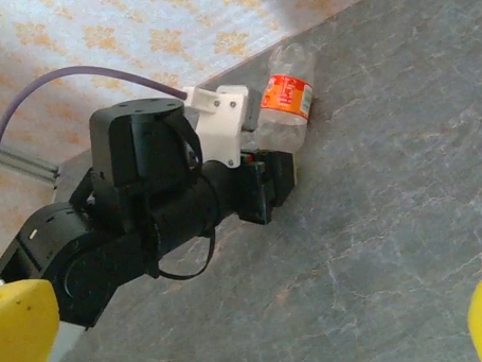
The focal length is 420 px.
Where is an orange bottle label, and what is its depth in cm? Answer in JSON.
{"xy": [289, 93], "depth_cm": 46.5}
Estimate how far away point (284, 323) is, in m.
0.413
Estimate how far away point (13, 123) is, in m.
0.783
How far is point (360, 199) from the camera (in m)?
0.416
